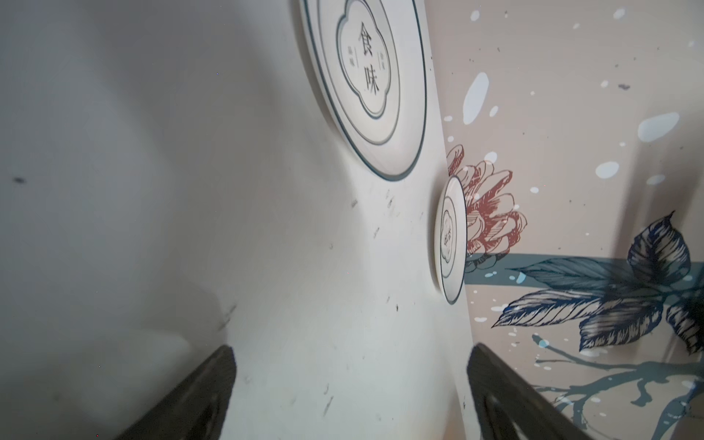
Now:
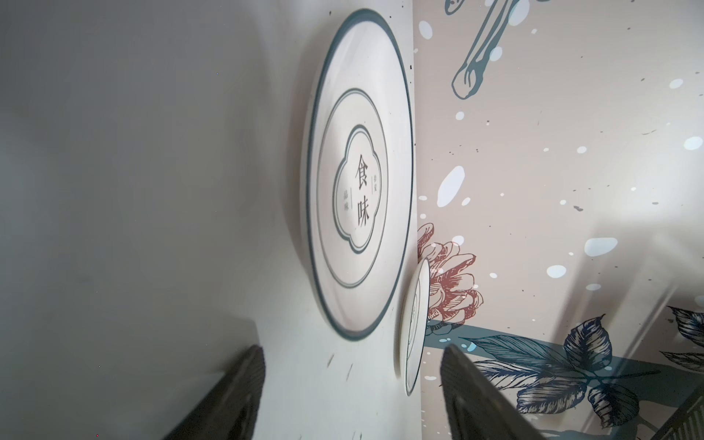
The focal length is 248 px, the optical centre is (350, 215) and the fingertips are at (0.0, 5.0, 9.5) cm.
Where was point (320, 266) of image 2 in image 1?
[332, 91]
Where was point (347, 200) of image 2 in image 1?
[352, 57]
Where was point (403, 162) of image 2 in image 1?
[412, 58]
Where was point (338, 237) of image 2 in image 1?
[346, 84]
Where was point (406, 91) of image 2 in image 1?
out of view
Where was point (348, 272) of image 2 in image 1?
[363, 125]
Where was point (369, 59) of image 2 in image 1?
out of view
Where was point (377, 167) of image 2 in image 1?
[383, 47]
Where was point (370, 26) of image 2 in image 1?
out of view
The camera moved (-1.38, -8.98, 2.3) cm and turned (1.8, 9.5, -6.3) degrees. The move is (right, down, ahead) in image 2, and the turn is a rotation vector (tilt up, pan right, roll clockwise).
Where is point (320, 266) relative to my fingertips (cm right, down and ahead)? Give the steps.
Match in image 1: (332, 91)
Lens distortion: small
Without the rotation = (332, 91) rotated by (-1.8, -9.5, 6.3) degrees = (304, 95)
Parallax in y = 95 - 266 = -171 px
Pixels from centre = 95 - 215 = -120 px
Depth = (focal length * move down - pixels from centre * move ahead) / parallax = (248 * (-8.98) - (-120) * 2.3) / (-171) = (-2227.04 - (-276)) / (-171) = -1951.04 / (-171) = 11.4 cm
Right of the camera = (x - centre x) * depth / focal length = (320 - 350) * 11.4 / 248 = -1.4 cm
Down from the camera = (y - centre y) * depth / focal length = (266 - 215) * 11.4 / 248 = 2.3 cm
Offset = (right, down, depth) - fingertips = (-1.4, 2.3, 11.4) - (0.0, 5.0, 9.5) = (-1.4, -2.7, 1.9) cm
Between the fingers? no
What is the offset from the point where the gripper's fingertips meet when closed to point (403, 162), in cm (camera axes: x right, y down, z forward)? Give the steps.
Match in image 1: (412, 58)
Lens distortion: small, but non-square pixels can throw off triangulation
Depth by eye ~ 23.2 cm
Right of the camera ~ 4.9 cm
Down from the camera ~ -4.6 cm
Offset = (right, down, depth) - fingertips = (4.9, -4.6, 23.2) - (0.0, 5.0, 9.5) = (4.9, -9.6, 13.7) cm
Between the fingers? no
